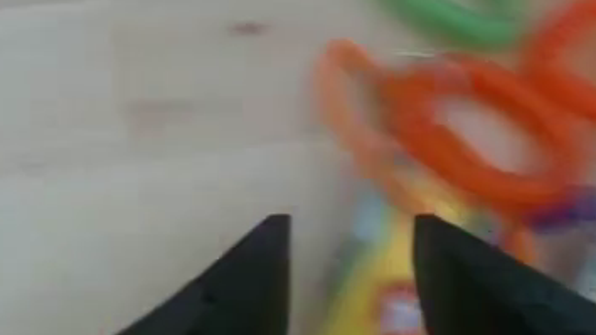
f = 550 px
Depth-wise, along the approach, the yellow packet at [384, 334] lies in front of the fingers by 0.4 inches.
